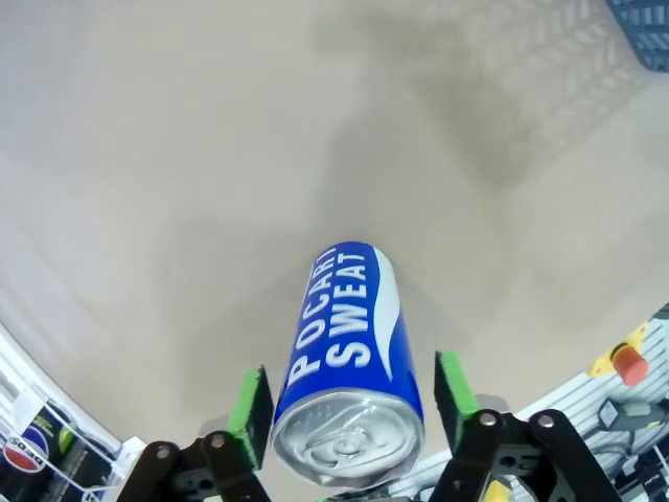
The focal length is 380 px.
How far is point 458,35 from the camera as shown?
0.564 ft

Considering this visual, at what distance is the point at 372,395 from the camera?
102 mm

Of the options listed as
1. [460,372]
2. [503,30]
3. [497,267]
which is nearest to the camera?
[460,372]

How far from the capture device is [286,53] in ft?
0.591

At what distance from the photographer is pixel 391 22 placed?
0.561 ft

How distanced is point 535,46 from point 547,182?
83 mm

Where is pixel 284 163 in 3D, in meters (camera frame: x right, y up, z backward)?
(-0.032, 0.060, -0.207)

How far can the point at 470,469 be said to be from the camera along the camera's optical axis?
3.06 inches

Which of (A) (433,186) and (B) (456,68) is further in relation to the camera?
(A) (433,186)

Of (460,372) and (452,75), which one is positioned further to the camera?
(452,75)

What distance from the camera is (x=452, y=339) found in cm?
25.5

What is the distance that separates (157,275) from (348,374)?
18.7 cm

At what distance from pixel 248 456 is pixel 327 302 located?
0.227 feet

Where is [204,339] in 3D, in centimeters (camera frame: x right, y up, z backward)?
(-10.0, -5.1, -26.1)

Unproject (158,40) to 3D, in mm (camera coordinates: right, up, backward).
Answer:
(-107, 134, -174)

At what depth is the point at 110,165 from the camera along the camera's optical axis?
20.7cm

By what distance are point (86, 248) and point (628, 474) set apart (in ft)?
3.122

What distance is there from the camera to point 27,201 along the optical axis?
21.6cm

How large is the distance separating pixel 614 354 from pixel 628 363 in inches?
1.13

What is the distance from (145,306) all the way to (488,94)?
267 millimetres

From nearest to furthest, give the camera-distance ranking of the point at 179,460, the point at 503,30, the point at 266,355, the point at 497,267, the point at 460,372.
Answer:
the point at 179,460 < the point at 460,372 < the point at 503,30 < the point at 497,267 < the point at 266,355

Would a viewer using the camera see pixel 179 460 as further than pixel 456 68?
No

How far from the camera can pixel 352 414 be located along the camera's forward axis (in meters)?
0.104
